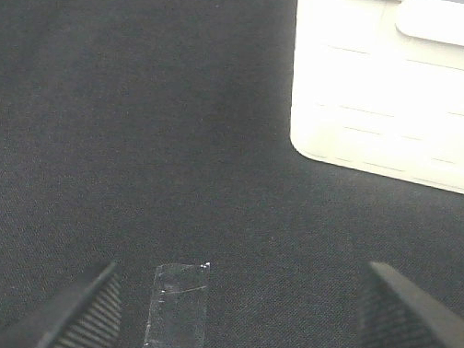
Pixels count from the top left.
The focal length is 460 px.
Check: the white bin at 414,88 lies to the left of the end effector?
no
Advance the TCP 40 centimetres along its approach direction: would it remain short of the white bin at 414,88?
no
